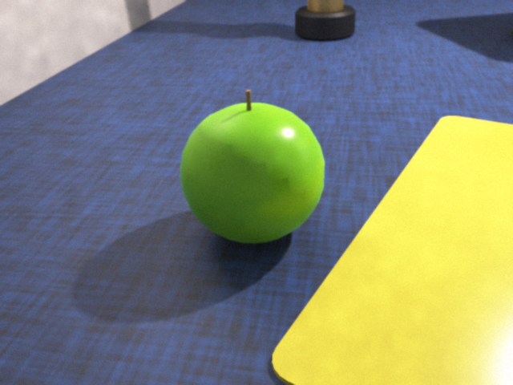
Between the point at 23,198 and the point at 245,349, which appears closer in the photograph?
the point at 245,349

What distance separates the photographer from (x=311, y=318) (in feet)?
0.701

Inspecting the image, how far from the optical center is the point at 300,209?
240 millimetres

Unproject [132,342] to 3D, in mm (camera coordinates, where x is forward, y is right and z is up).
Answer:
(209, -53, -65)

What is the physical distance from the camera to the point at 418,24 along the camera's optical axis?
70.8 cm

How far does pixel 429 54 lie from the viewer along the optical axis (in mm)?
570

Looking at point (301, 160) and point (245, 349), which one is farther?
point (301, 160)

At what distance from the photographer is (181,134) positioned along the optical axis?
40.1 cm

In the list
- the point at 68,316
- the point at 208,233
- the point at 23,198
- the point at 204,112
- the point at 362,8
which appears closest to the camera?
the point at 68,316

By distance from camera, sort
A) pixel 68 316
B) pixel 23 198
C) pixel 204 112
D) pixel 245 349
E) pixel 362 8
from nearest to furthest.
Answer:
pixel 245 349 → pixel 68 316 → pixel 23 198 → pixel 204 112 → pixel 362 8

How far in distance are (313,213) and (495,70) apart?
1.115 feet

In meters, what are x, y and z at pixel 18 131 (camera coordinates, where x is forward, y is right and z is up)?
(0.421, -0.206, 0.052)

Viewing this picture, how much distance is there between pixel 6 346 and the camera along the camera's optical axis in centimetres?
21.1

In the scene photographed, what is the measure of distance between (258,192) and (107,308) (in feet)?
0.294

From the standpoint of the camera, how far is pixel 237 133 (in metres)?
0.230

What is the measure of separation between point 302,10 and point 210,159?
0.493 metres

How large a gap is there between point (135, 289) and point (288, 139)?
0.105 m

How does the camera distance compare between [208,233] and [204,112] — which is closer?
[208,233]

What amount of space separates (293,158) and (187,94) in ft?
0.928

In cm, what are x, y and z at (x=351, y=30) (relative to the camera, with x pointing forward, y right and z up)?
(65.0, 12.7, 21.7)

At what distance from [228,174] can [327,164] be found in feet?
0.439

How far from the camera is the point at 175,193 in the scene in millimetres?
318

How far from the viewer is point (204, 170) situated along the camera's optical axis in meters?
0.232
